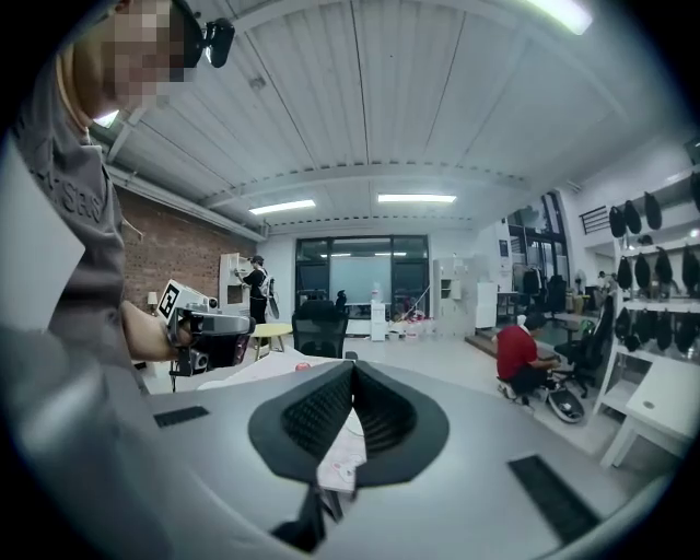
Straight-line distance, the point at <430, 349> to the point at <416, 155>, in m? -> 3.25
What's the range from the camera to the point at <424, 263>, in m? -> 4.06
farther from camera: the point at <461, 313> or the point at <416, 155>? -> point at <461, 313>
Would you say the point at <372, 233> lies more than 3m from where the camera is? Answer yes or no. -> Yes.
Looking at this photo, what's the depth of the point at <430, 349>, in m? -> 2.91
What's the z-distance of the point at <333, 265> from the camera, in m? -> 4.38
